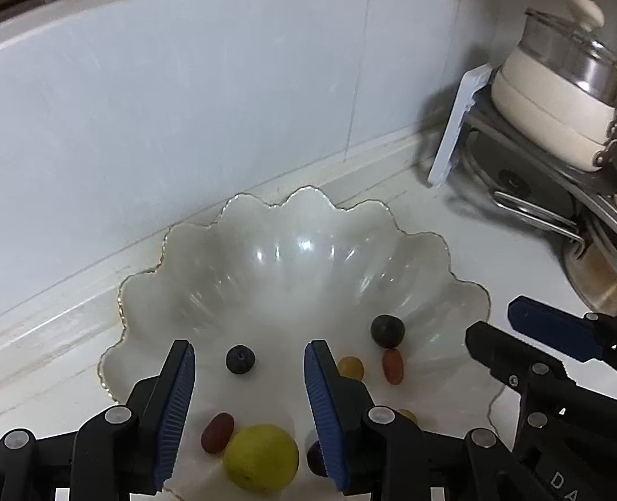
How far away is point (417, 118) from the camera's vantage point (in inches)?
17.43

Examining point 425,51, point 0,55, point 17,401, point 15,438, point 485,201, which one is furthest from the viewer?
point 485,201

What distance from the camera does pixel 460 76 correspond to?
450 millimetres

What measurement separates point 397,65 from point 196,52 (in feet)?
0.773

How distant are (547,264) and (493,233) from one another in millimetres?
93

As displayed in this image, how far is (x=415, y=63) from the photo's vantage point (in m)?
0.358

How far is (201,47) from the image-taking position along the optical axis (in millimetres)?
191

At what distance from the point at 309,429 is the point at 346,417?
0.183m

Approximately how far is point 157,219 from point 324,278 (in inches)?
6.05

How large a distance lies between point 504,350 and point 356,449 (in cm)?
9.1

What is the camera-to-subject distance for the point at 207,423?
0.727 feet

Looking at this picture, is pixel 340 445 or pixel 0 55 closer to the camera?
pixel 340 445

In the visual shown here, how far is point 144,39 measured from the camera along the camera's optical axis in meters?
0.162

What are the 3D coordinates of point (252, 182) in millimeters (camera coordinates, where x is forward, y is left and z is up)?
(313, 50, 62)

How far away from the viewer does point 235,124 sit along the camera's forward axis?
255mm

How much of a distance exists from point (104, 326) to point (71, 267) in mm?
69

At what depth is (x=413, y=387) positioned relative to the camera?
0.851 ft

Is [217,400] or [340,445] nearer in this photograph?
[340,445]

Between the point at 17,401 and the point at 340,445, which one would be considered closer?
the point at 340,445

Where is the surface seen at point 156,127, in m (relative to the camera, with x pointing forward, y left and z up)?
(0.209, 0.099, 0.084)

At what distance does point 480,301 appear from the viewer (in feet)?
0.843

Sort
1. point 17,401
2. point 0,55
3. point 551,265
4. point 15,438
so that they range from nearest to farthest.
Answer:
point 15,438
point 0,55
point 17,401
point 551,265

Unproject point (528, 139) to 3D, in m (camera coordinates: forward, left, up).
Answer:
(0.325, -0.252, 0.123)
